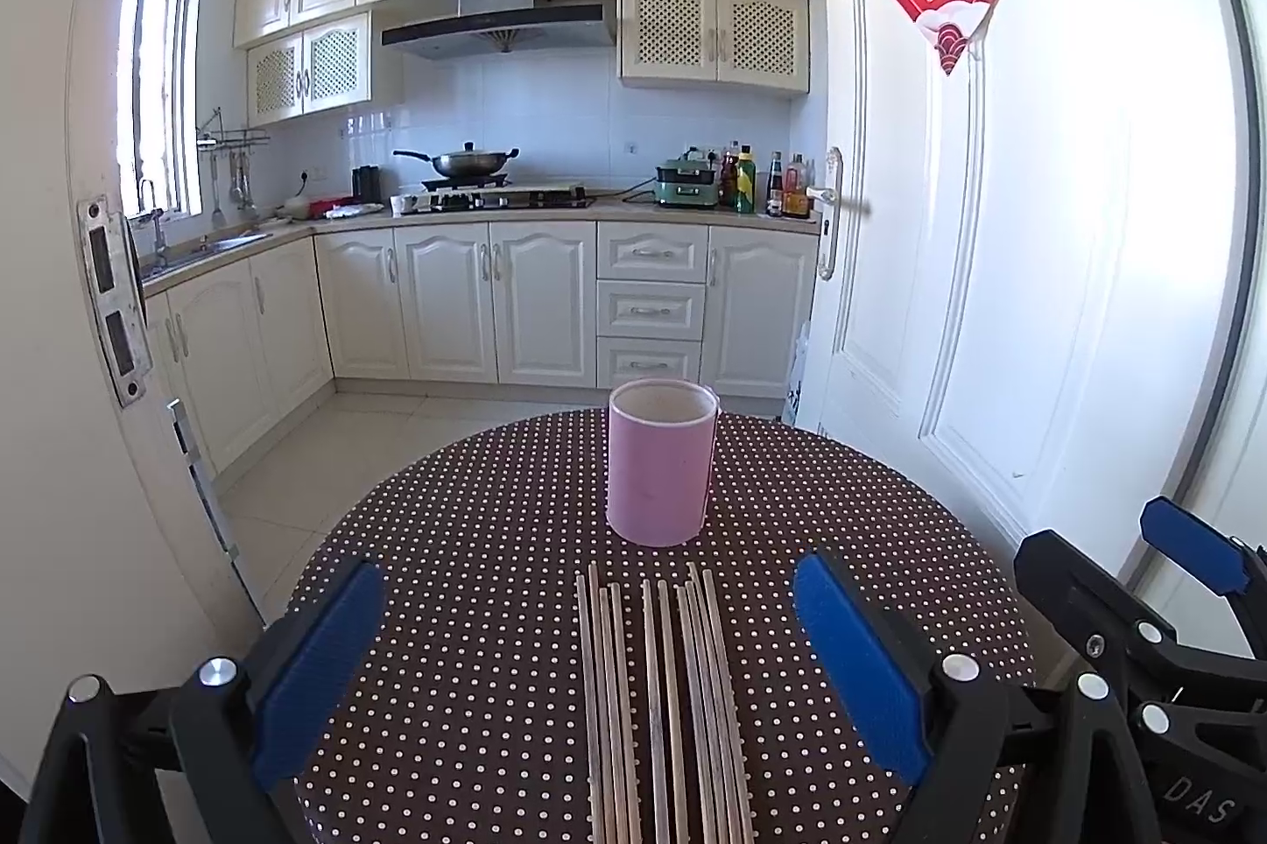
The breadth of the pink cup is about 7.3 cm.
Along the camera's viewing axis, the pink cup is 35.3 cm out.
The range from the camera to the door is 39.8 cm.
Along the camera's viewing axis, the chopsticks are 23.8 cm out.
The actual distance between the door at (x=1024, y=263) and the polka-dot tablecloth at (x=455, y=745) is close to 62.6 cm.
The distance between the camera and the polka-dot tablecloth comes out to 24.0 cm.
